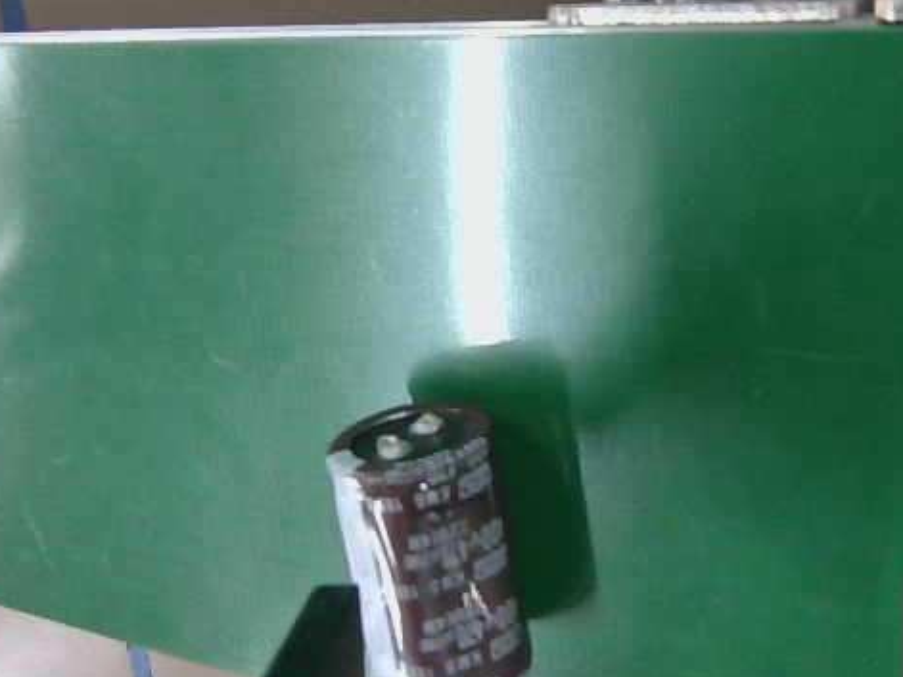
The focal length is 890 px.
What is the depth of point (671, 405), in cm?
15.9
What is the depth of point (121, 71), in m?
0.181
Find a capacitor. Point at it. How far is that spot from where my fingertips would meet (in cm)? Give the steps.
Where the fingertips would meet: pixel (626, 598), depth ≈ 16.0 cm
Capacitor: pixel (416, 491), depth ≈ 15.2 cm
Ahead = object depth − fingertip depth = 15.2 − 16.0 = -0.8 cm
Right of the fingertips ≈ -3.7 cm
Down from the fingertips ≈ -2.1 cm
Straight-line distance = √(ahead² + right² + down²) = √((-0.8)² + (-3.7)² + (-2.1)²) = 4.3 cm
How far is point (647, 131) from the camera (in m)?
0.147
